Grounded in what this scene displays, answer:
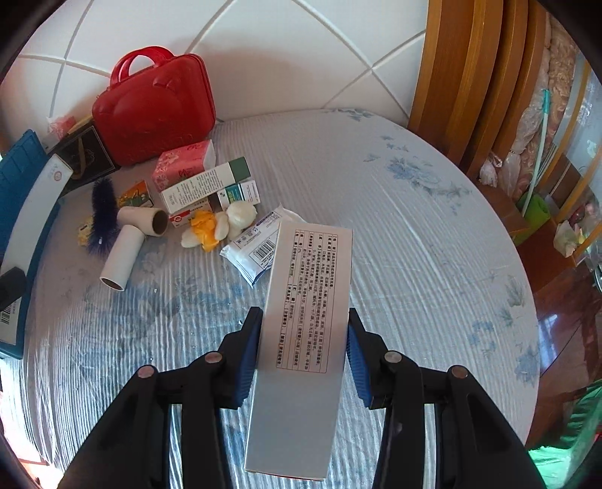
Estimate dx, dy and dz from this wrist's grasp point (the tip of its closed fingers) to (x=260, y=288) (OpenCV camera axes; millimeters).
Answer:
(-51, 6, 154)

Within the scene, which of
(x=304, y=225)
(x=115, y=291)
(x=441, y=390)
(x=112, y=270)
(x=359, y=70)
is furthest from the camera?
(x=359, y=70)

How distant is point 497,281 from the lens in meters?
0.271

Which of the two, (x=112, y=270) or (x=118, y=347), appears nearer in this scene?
(x=118, y=347)

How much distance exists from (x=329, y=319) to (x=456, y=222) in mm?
358

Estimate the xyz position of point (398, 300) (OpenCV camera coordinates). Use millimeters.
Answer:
(122, 58, 269)

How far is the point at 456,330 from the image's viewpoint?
0.788ft

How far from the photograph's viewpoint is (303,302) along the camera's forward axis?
0.109 meters

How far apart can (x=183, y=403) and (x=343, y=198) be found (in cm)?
35.8

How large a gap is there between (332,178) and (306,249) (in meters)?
0.309

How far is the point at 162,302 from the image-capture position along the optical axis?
27.4 centimetres

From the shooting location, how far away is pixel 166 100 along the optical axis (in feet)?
1.144

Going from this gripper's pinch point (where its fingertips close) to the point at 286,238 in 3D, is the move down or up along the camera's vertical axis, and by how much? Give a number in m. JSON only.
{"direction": "up", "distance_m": 0.045}

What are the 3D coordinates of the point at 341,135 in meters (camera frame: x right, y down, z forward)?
(0.093, -0.279, 0.488)

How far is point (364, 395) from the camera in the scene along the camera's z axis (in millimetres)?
70

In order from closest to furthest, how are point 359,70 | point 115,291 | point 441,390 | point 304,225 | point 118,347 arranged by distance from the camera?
point 441,390, point 304,225, point 118,347, point 115,291, point 359,70

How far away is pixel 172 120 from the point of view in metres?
0.391

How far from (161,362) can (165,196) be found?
222mm

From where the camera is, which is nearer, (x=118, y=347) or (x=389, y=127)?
(x=118, y=347)

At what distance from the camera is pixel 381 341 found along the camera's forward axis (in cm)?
9.1

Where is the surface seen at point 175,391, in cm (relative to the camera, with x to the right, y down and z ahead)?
(-4.5, 4.9, 6.3)

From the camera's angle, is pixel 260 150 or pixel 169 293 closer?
pixel 169 293

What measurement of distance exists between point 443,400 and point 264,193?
0.373 meters

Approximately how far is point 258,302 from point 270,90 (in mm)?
577

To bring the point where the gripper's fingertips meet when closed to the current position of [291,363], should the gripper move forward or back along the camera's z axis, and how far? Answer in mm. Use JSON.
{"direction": "back", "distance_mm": 32}

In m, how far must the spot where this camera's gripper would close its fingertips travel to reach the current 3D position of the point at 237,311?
0.162

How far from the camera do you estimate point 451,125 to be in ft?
1.761
